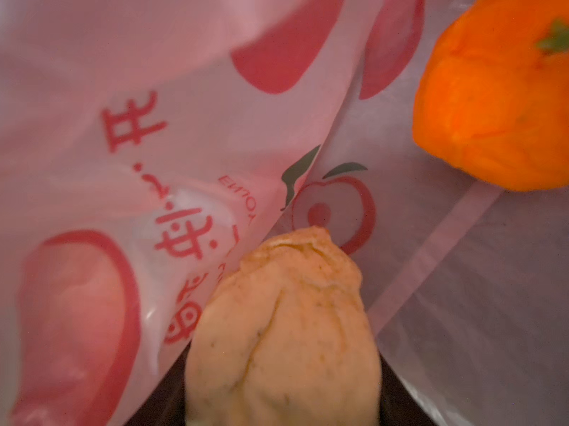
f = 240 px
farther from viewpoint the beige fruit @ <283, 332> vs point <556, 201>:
point <556, 201>
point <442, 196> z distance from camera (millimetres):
112
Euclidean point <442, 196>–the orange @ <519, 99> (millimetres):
49
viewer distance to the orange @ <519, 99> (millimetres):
68
